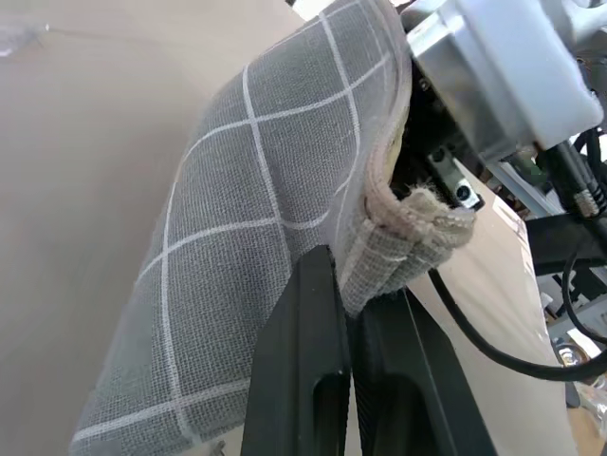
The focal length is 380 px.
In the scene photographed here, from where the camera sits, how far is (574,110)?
0.072 metres

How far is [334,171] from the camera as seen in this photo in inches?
4.41

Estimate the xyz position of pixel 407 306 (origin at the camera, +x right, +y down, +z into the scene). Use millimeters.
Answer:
(18, 13, 66)

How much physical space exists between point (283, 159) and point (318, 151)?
0.44 inches

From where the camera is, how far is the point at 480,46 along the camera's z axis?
7.3 cm

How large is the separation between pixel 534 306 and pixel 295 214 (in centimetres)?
34.0

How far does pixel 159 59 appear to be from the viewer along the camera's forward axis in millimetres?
248

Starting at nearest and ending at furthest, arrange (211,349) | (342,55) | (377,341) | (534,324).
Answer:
(377,341) → (211,349) → (342,55) → (534,324)

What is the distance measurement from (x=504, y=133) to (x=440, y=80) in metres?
0.017

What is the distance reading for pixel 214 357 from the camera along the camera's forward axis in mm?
87

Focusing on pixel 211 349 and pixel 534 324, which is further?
pixel 534 324

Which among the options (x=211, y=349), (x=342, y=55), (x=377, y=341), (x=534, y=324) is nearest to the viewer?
(x=377, y=341)

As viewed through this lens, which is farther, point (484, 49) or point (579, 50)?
point (579, 50)

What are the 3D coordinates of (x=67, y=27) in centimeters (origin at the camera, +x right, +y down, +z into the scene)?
(-13.5, -11.7, 21.3)

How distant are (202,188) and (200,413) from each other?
64 millimetres

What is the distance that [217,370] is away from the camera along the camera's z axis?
8.6 centimetres

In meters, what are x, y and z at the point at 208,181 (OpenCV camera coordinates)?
(-0.029, -0.015, 0.117)

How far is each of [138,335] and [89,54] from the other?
7.34 inches

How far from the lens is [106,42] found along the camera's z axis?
226mm

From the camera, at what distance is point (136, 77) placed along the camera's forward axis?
21.8 cm

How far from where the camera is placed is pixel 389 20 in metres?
0.107
